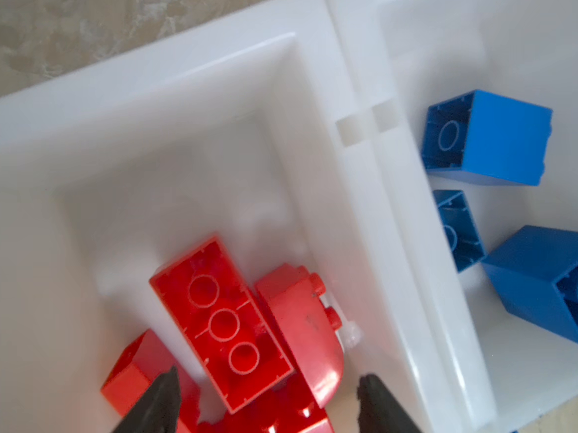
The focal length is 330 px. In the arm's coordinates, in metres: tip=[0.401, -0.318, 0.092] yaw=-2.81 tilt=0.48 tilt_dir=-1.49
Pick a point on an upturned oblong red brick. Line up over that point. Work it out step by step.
Upturned oblong red brick: at (222, 323)
Where the gripper would land: (261, 336)
Error right in the picture ≈ -0.016 m
Error up in the picture ≈ 0.006 m
Picture right, in the arm's axes = (cos(yaw), sin(yaw)) = (cos(-2.81), sin(-2.81)) = (-0.946, -0.326)
Picture up, in the arm's axes = (-sin(yaw), cos(yaw)) = (0.326, -0.946)
Move = error right × picture right + error up × picture up = -0.016 × (-0.946, -0.326) + 0.006 × (0.326, -0.946) = (0.017, 0.000) m
Goal = tip + move = (0.401, -0.318) + (0.017, 0.000) = (0.418, -0.318) m
Length of the move = √(0.017² + 0.000²) = 0.017 m
Lined up before the move (within 0.02 m)? 0.017 < 0.02, so yes
